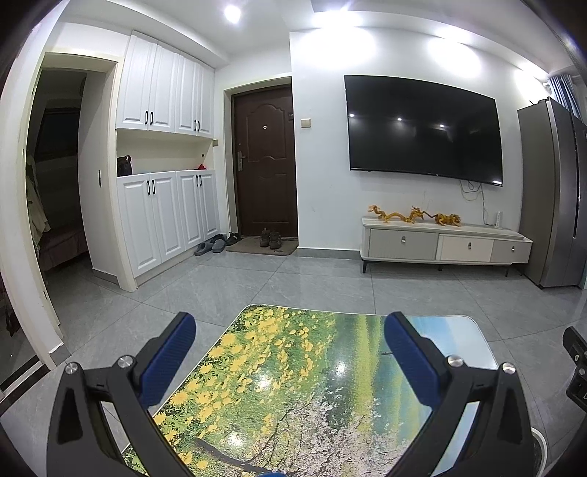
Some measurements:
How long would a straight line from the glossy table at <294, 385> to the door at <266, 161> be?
2689 mm.
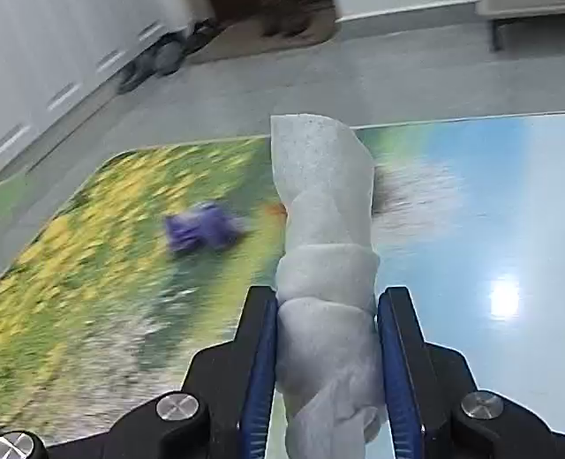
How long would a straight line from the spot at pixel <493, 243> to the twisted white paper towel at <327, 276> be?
264 mm.
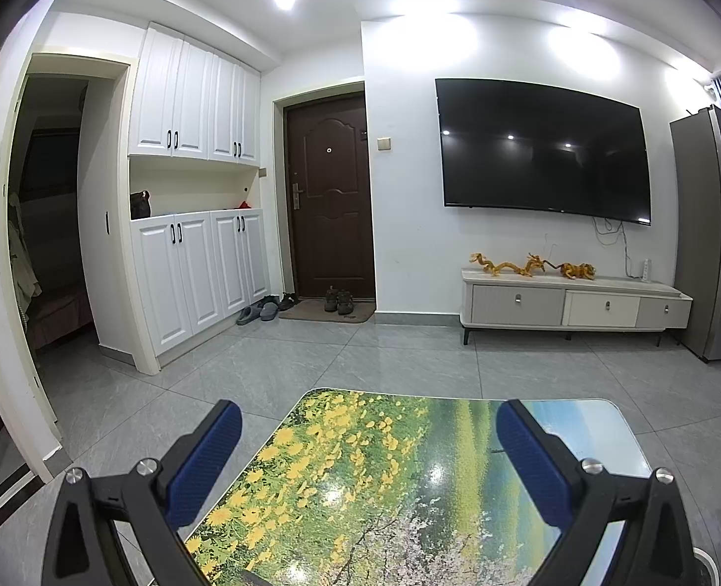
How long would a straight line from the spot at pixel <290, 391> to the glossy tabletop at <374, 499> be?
1165 mm.
